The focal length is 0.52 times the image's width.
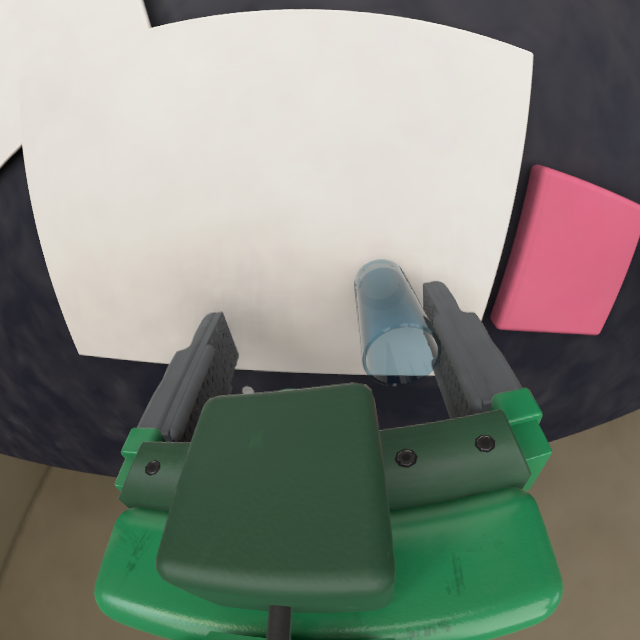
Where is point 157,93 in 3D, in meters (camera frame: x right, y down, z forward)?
(-0.076, -0.106, 0.116)

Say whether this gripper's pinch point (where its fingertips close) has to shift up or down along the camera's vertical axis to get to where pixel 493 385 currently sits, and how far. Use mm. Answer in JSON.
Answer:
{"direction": "down", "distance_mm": 18}

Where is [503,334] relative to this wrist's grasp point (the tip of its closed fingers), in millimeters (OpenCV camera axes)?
(121, 9, 41)

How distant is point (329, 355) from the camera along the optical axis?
198mm

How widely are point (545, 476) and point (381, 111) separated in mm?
1584

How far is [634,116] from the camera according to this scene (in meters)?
0.109

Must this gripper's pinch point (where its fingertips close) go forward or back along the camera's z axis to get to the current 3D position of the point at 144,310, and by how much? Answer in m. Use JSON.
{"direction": "forward", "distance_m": 0.024}

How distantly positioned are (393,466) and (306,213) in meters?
0.122

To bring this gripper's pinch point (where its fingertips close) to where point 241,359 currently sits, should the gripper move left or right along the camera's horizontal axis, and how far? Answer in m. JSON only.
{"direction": "left", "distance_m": 0.051}

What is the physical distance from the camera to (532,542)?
4.1 cm

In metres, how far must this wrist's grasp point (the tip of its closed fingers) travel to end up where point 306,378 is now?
0.075

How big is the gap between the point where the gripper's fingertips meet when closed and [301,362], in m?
0.052

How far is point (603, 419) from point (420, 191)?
0.341m

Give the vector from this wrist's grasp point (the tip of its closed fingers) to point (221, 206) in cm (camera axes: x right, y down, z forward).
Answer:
(-5.0, -5.6, -0.9)

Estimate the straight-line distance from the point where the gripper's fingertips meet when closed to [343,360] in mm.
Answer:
50

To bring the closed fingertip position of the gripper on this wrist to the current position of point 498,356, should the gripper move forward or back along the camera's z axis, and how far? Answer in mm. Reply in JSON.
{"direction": "back", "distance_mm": 62}

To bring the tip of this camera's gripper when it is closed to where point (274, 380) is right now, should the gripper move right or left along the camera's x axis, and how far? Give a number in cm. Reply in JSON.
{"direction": "left", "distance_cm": 3.3}

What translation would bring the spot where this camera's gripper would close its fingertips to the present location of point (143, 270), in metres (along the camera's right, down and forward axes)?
(-0.102, -0.029, 0.009)

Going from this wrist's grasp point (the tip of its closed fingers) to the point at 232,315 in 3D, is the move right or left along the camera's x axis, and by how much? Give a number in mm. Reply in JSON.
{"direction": "left", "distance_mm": 52}

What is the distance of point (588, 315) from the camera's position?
172mm
